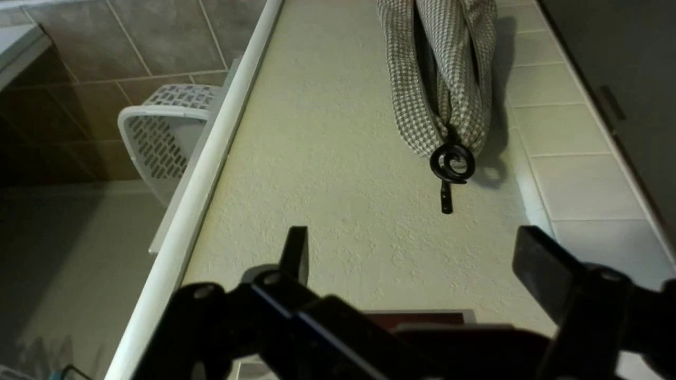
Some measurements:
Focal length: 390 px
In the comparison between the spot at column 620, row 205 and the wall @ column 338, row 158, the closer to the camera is the spot at column 620, row 205.
